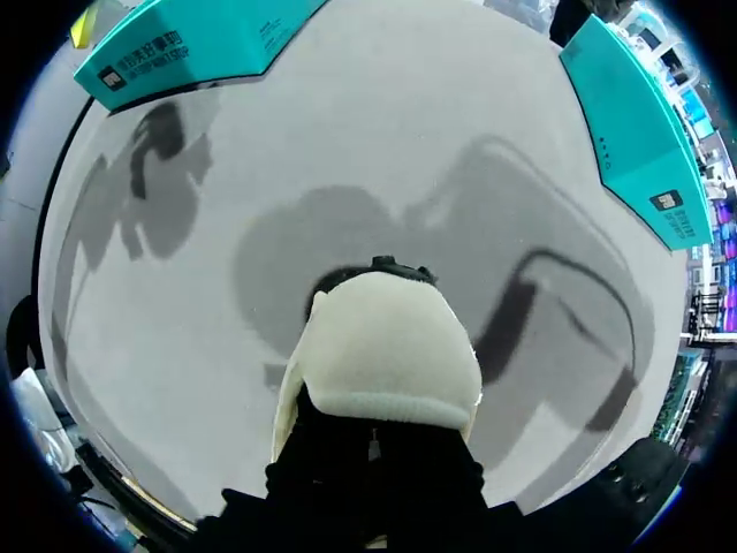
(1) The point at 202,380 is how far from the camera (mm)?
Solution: I'd estimate 148 mm.
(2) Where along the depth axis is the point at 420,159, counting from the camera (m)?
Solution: The point at 420,159 sits about 0.176 m away.
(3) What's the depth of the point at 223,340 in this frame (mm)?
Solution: The camera is 154 mm from the point at 223,340.
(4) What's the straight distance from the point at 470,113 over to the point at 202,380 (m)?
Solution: 0.334 m
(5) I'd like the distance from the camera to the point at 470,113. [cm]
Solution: Estimated at 18.4 cm.
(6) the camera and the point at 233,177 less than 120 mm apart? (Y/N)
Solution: N.
